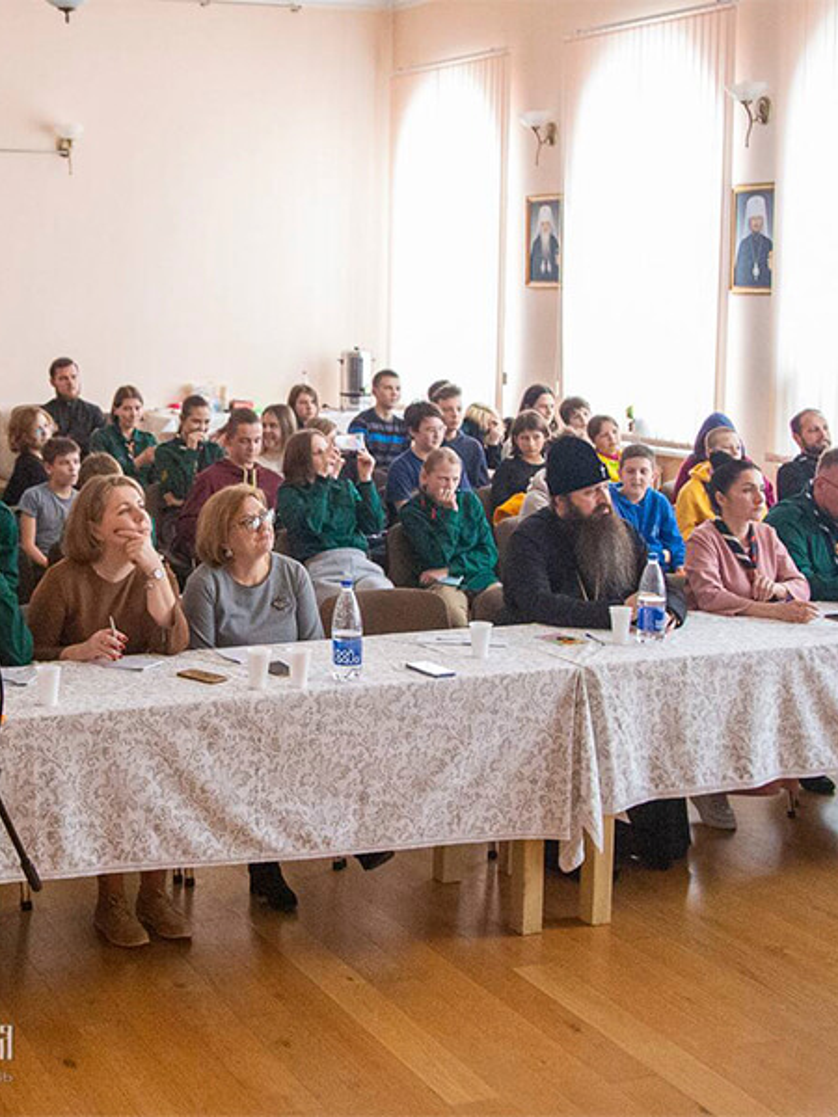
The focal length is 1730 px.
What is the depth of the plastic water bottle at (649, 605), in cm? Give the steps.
Endpoints: (652, 560), (651, 640)
Real size ≈ 23.3 cm
Size in the image = √((652 − 651)² + (640 − 560)²) = 80 px
Distance = focal length × real size / size in the image = 1730 × 23.3 / 80 = 503.9 cm
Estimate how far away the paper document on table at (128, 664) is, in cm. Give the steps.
Endpoints: (102, 665), (162, 660)
Real size ≈ 16.3 cm
Size in the image = √((162 − 102)² + (665 − 660)²) = 60 px
Distance = focal length × real size / size in the image = 1730 × 16.3 / 60 = 470.0 cm
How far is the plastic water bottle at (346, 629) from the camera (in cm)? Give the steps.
Endpoints: (347, 578), (347, 679)
Real size ≈ 27.3 cm
Size in the image = 679 − 578 = 101 px
Distance = focal length × real size / size in the image = 1730 × 27.3 / 101 = 467.6 cm
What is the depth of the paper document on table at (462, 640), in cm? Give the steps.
Endpoints: (417, 638), (504, 640)
Real size ≈ 25.7 cm
Size in the image = √((504 − 417)² + (640 − 638)²) = 87 px
Distance = focal length × real size / size in the image = 1730 × 25.7 / 87 = 511.0 cm
